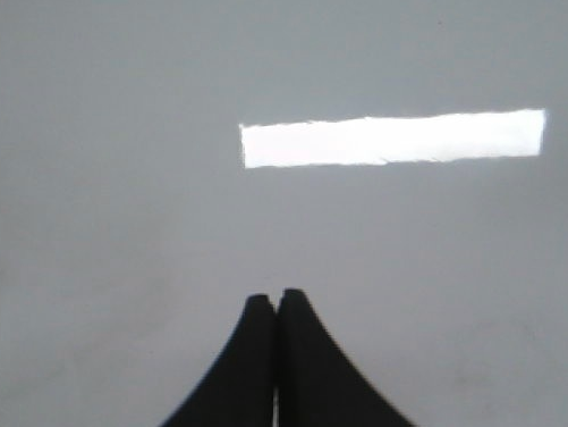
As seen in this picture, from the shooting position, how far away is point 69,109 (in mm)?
322

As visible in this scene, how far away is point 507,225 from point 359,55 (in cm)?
12.3

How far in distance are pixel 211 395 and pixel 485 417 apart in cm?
20.7

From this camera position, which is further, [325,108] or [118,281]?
[325,108]

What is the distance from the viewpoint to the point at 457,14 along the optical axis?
317 mm

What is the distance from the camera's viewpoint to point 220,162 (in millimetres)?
302

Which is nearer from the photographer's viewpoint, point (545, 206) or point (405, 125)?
point (545, 206)

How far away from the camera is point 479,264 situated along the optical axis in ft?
0.891

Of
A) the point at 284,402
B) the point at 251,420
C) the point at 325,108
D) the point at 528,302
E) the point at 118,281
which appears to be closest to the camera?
the point at 251,420

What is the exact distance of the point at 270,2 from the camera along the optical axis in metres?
0.332

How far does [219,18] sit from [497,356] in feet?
0.784

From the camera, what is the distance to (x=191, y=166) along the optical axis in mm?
303

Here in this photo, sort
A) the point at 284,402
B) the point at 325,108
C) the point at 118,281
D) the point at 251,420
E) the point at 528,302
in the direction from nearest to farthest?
1. the point at 251,420
2. the point at 284,402
3. the point at 528,302
4. the point at 118,281
5. the point at 325,108

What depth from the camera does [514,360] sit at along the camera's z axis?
25.6 cm

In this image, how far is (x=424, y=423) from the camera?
25.2cm

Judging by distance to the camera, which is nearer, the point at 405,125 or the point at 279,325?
the point at 279,325

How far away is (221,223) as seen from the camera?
11.45 inches

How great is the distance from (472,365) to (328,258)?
8.1cm

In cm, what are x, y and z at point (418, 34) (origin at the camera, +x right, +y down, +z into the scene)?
(7.7, -10.3, 31.6)

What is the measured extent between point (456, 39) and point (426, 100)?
0.141 feet

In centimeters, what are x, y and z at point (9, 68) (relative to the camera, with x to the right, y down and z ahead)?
(-16.7, -8.8, 33.5)

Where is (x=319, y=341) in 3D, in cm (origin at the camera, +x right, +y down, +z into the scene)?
(0.6, 2.1, 9.3)

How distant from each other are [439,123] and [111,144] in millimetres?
182
